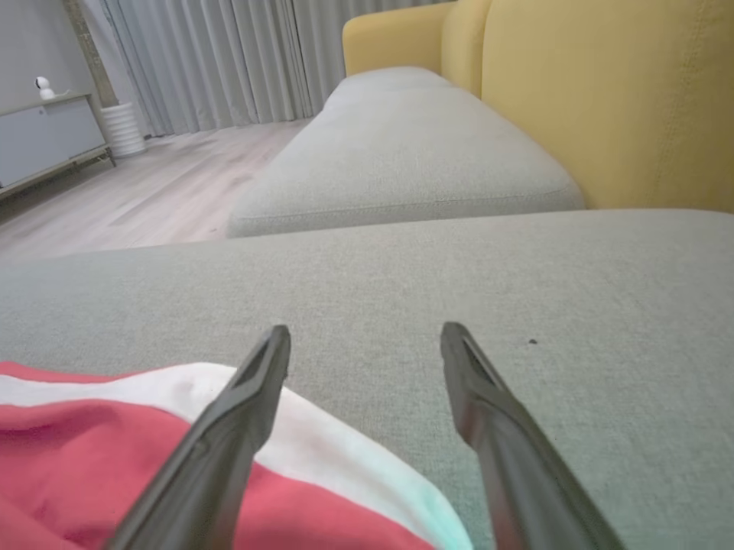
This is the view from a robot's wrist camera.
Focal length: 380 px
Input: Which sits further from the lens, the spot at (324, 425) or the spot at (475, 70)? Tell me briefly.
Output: Probably the spot at (475, 70).
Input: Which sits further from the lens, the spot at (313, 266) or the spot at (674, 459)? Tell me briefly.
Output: Probably the spot at (313, 266).
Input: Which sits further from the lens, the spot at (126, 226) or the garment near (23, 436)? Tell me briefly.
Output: Probably the spot at (126, 226).
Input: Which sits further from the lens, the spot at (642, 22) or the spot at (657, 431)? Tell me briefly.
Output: Probably the spot at (642, 22).
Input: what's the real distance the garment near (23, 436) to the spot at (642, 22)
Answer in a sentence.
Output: That's roughly 674 millimeters.
